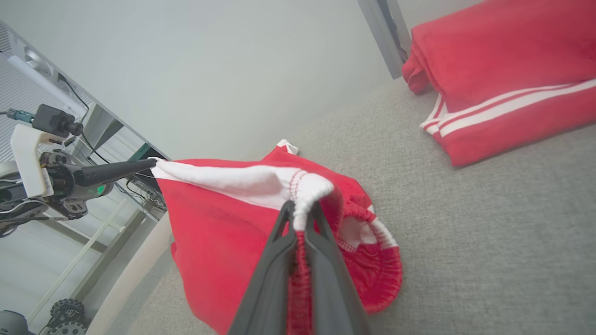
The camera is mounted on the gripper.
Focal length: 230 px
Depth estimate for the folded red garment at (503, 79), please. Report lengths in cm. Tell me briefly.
Looks like 15.1 cm.
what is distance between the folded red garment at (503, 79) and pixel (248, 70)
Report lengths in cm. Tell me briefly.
About 60.9 cm, straight-line.
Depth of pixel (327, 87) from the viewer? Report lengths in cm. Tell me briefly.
Somewhere near 61.1 cm.
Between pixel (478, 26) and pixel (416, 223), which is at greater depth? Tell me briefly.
Pixel (478, 26) is further.
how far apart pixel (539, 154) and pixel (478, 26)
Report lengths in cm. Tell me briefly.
My estimate is 12.3 cm.
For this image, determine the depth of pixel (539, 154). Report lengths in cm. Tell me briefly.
12.4 cm.
